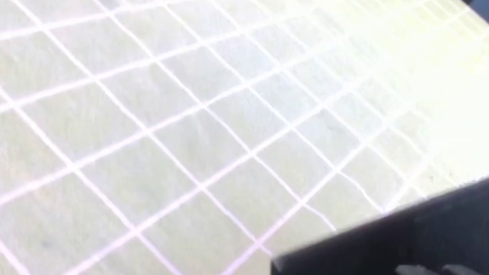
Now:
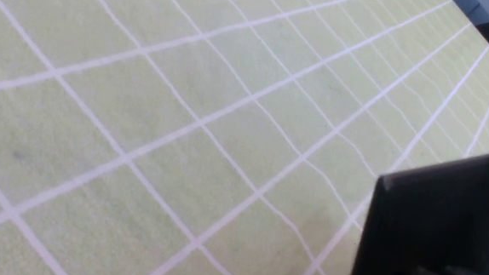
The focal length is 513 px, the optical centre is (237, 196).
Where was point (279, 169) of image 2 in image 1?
[279, 216]
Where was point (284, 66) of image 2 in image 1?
[283, 117]
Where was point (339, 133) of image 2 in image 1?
[339, 172]
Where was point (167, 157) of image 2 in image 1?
[172, 223]
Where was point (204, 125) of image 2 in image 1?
[206, 188]
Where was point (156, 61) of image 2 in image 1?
[160, 138]
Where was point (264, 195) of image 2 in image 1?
[263, 244]
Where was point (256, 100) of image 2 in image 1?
[255, 155]
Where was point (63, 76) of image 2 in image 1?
[79, 168]
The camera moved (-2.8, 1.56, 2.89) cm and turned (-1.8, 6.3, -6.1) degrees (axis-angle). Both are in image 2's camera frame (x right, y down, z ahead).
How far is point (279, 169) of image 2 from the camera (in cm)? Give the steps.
In image 1: (279, 216)
Lens distortion: small
Without the rotation = (279, 216) rotated by (1.8, -6.3, 6.1) degrees = (221, 201)
Disparity in x = 221 - 279 = -58 px
Pixels from centre = 221 - 237 = -16 px
Depth = (focal length * move right - pixels from centre * move ahead) / disparity = (513 * (-2.8) - (-16) * 2.89) / (-58) = (-1436.4 - (-46.24)) / (-58) = -1390.16 / (-58) = 24.0 cm
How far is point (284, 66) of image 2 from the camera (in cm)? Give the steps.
In image 1: (283, 117)
Lens distortion: small
Without the rotation = (283, 117) rotated by (1.8, -6.3, 6.1) degrees = (236, 103)
Disparity in x = 236 - 284 = -48 px
Pixels from centre = 236 - 237 = -1 px
Depth = (focal length * move right - pixels from centre * move ahead) / disparity = (513 * (-2.8) - (-1) * 2.89) / (-48) = (-1436.4 - (-2.89)) / (-48) = -1433.51 / (-48) = 29.9 cm
